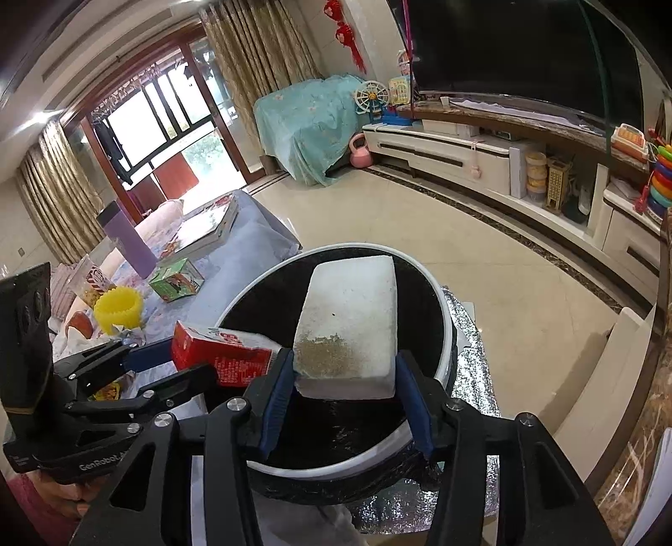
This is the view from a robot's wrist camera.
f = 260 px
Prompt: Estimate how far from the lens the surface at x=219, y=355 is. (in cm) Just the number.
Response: 13.9

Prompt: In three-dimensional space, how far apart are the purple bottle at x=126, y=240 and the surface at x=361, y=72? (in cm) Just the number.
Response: 190.1

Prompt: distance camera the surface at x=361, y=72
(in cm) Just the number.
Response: 141.9

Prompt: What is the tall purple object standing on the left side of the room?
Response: It looks like a purple bottle or tumbler with a dark lid.

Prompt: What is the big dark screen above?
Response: A long, low cabinet with drawers

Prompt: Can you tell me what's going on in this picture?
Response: Black gripper jaws hold a white block over a bin with a black liner in a living room, with a cluttered surface on the left and a large TV at the back.

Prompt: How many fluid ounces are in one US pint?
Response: There are 16 US fluid ounces in one US pint.

